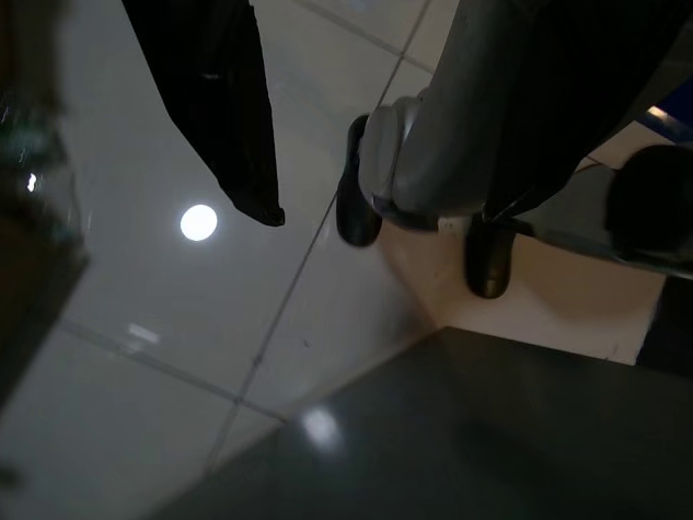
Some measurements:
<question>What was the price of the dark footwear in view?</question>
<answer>The photo cannot show its price.</answer>
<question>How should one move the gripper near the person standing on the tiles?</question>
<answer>Slowly, keeping clear of the feet.</answer>
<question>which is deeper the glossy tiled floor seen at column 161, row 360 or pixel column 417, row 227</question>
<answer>The glossy tiled floor seen at column 161, row 360</answer>
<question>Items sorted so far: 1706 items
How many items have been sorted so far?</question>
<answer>1706 items.</answer>
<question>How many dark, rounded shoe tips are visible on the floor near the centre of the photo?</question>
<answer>Two.</answer>
